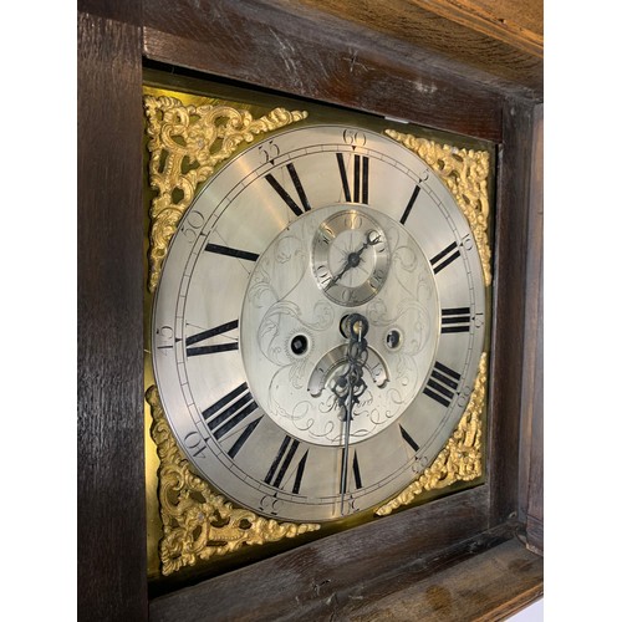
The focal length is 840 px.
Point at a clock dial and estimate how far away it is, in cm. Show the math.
Position in the image: (317, 324)
Opposite edges: (284, 518), (351, 129)
Apparent size = √((351 − 284)² + (518 − 129)²) = 395 px
Physical size ≈ 27.2 cm
Depth = focal length × physical size / apparent size = 840 × 27.2 / 395 = 57.8 cm
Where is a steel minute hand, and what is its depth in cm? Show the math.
Position in the image: (351, 388)
Opposite edges: (341, 513), (358, 314)
Apparent size = √((358 − 341)² + (513 − 314)²) = 200 px
Physical size ≈ 14.2 cm
Depth = focal length × physical size / apparent size = 840 × 14.2 / 200 = 59.6 cm
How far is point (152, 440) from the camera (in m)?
0.516
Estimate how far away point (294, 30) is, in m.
0.550
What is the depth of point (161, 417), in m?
0.517
